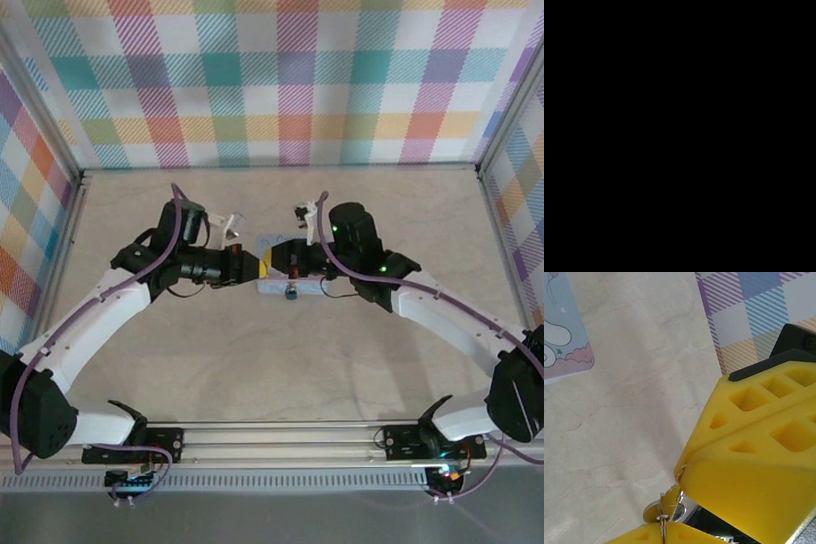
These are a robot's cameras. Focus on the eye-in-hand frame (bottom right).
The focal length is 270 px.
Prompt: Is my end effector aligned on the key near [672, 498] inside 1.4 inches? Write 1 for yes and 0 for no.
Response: 1

